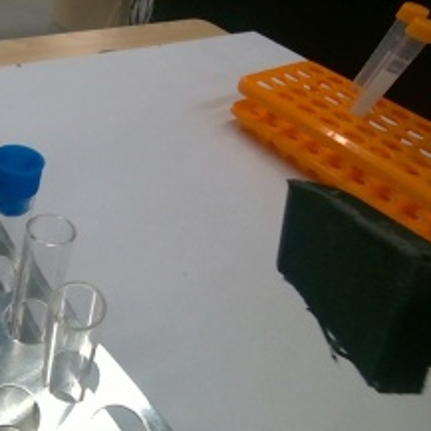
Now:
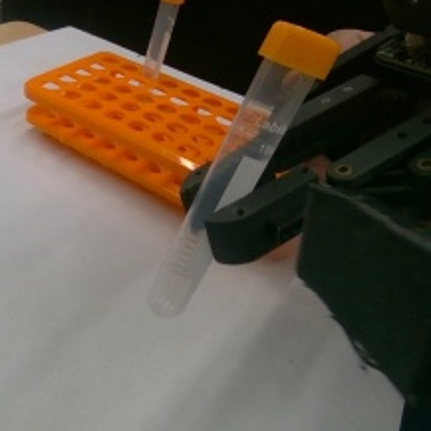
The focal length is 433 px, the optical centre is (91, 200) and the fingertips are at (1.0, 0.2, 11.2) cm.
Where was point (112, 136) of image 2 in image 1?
[325, 140]
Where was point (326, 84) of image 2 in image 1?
out of view
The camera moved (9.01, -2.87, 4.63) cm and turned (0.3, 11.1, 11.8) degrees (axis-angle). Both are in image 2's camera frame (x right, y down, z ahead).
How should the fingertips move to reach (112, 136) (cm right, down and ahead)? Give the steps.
Match in image 1: (325, 140)
Lens distortion: small
Without the rotation = (325, 140) rotated by (-0.3, -11.1, -11.8) degrees = (211, 112)
Disparity in x = 211 − 112 = 99 px
Pixels from centre = 211 − 91 = 120 px
Depth = (focal length × move right − pixels from centre × move ahead) ÷ disparity = (433 × 9.01 − 120 × 4.63) ÷ 99 = (3901.33 − 555.6) ÷ 99 = 3345.73 ÷ 99 = 33.8 cm
Right of the camera = (x − centre x) × depth ÷ focal length = (112 − 91) × 33.8 ÷ 433 = 1.6 cm
Down from the camera = (y − centre y) × depth ÷ focal length = (136 − 200) × 33.8 ÷ 433 = -5.0 cm
Offset = (right, down, depth) − fingertips = (1.6, -5.0, 33.8) − (1.0, 0.2, 11.2) = (0.6, -5.2, 22.6) cm
Would closing now pinch that exact spot? no
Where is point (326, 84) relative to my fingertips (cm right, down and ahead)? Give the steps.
Match in image 1: out of view, so can't triangulate
Depth by eye ≈ 17.9 cm
Right of the camera = (x − centre x) × depth ÷ focal length = (326 − 91) × 17.9 ÷ 433 = 9.7 cm
Down from the camera = (y − centre y) × depth ÷ focal length = (84 − 200) × 17.9 ÷ 433 = -4.8 cm
Offset = (right, down, depth) − fingertips = (9.7, -4.8, 17.9) − (1.0, 0.2, 11.2) = (8.7, -5.0, 6.7) cm
Would closing now pinch that exact spot? no
